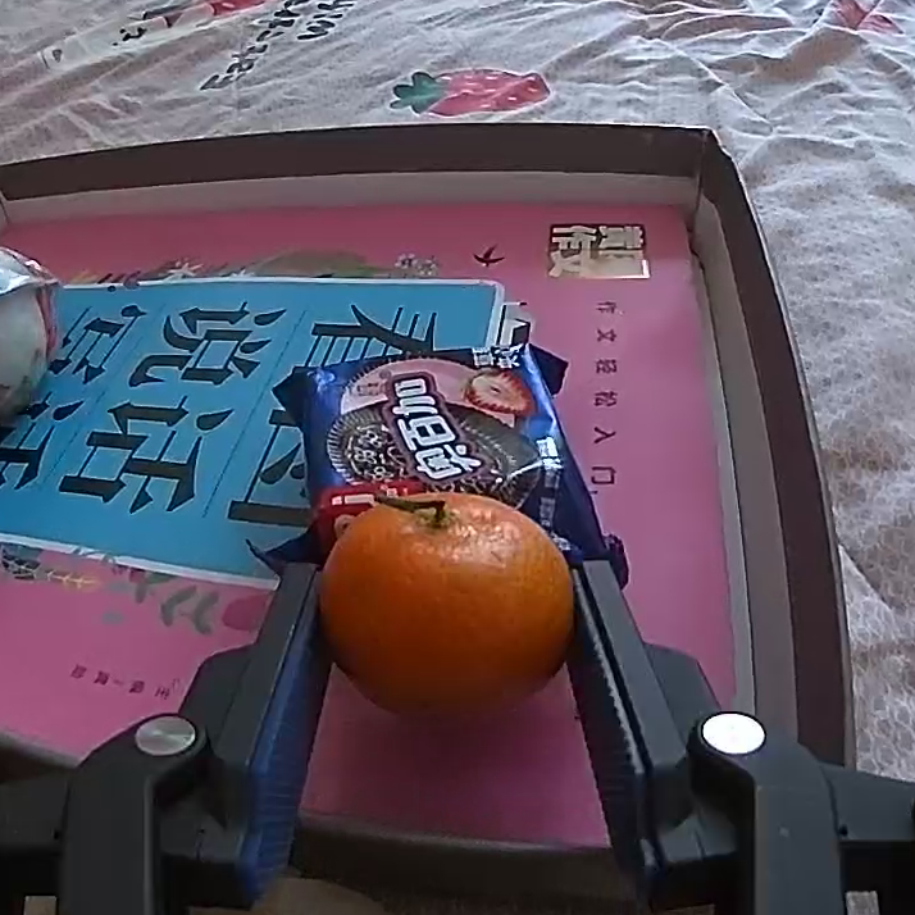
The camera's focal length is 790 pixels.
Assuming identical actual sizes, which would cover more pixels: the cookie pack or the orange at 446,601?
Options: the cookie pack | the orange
the orange
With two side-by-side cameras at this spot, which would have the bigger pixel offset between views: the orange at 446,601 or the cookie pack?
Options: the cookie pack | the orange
the orange
